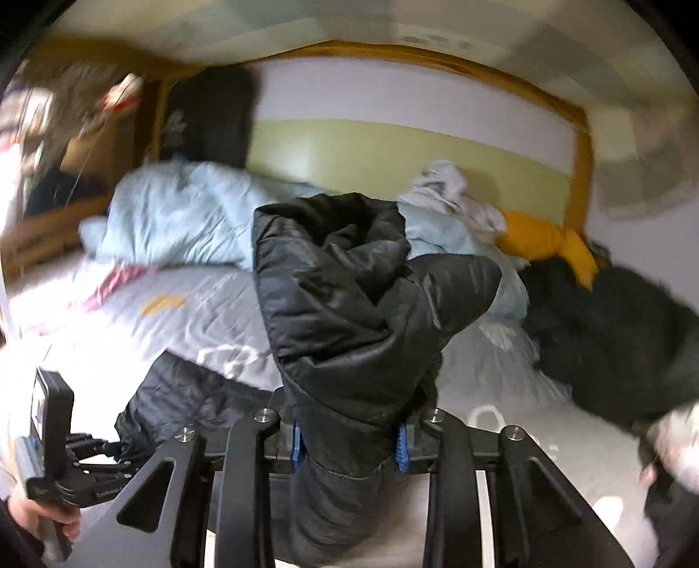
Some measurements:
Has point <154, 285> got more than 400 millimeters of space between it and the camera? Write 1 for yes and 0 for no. 1
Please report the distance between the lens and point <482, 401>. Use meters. 0.401 meters
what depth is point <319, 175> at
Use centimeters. 100.3 centimeters
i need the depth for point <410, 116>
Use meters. 0.869 meters
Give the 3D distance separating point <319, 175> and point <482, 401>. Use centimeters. 96.0 centimeters
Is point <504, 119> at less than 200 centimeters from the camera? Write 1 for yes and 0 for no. 1
